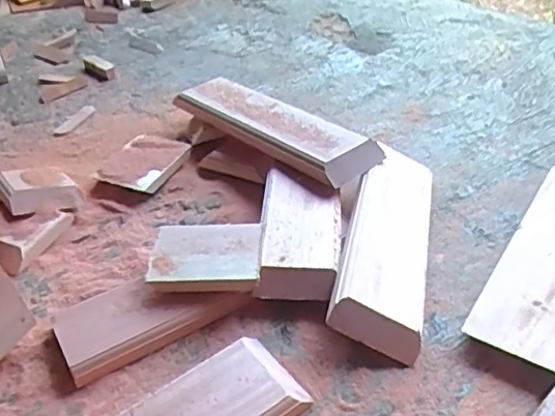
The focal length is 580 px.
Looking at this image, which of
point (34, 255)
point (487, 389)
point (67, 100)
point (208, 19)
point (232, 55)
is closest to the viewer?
point (487, 389)

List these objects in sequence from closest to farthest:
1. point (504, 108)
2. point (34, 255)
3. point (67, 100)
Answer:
point (34, 255) < point (504, 108) < point (67, 100)

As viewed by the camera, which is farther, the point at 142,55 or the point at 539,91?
the point at 142,55

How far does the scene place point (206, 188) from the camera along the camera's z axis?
0.967 meters

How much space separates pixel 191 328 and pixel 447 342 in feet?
1.014

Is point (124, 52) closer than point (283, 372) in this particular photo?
No

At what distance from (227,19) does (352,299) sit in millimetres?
1136

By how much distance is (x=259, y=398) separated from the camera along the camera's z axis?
23.81 inches

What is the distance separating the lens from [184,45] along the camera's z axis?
1469 mm

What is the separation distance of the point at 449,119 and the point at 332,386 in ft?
2.073

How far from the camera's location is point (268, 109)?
0.983 m

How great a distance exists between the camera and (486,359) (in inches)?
25.82

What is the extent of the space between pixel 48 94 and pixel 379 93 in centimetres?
71.1

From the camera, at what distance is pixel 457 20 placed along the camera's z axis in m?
1.474

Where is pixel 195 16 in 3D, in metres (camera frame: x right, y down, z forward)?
(-0.228, -0.532, 1.609)

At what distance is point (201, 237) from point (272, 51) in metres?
0.764

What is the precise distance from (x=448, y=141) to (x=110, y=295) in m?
0.640

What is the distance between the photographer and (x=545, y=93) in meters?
1.142

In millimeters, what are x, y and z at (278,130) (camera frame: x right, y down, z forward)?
(1, -123, 927)

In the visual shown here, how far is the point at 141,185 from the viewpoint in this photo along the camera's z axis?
3.090 ft

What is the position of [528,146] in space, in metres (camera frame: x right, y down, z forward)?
(0.434, -0.107, 1.004)

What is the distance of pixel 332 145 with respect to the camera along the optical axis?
2.847 feet

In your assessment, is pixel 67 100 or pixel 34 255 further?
pixel 67 100
